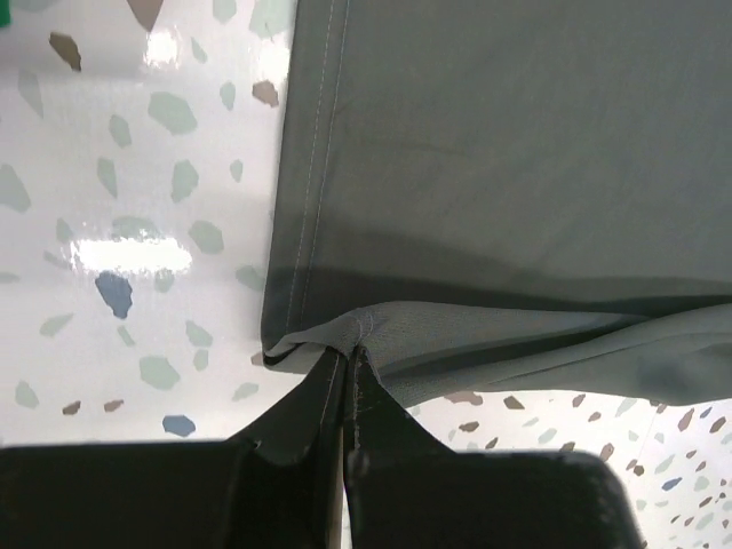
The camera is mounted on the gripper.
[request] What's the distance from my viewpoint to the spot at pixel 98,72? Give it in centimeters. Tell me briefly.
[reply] About 16 centimetres from the camera.
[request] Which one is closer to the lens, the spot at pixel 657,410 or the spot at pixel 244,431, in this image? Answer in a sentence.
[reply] I'd say the spot at pixel 244,431.
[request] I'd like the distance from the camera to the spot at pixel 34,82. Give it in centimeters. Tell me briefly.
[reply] Somewhere near 15 centimetres.
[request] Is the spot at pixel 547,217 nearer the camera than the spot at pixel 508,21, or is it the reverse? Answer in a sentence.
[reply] That's the spot at pixel 508,21.
